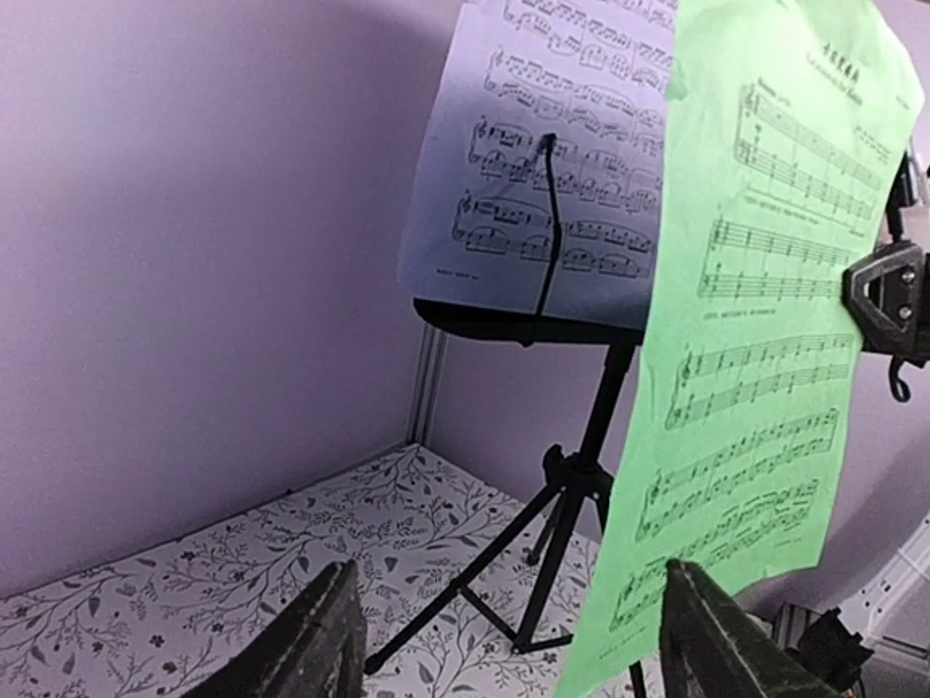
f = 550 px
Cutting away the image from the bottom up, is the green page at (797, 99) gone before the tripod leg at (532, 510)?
no
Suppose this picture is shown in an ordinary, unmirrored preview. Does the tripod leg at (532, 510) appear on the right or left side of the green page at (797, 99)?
left
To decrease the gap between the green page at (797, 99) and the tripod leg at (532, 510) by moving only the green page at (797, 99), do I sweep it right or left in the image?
left
